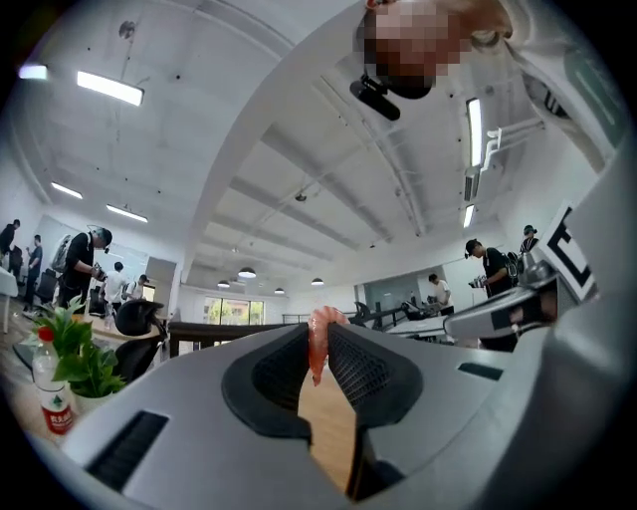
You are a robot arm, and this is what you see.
Guess how far the spot at pixel (387, 168) is from the lens. Give it in feet. Format: JSON
=> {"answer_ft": 7.8}
Work out whether the spot at pixel (353, 129) or the spot at pixel (386, 228) is the more distant one. Format: JSON
=> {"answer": "spot at pixel (386, 228)"}
Estimate the extra distance from the camera to the spot at pixel (452, 196) compared with the spot at pixel (197, 144). Give it in feet. Format: JSON
=> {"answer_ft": 3.8}
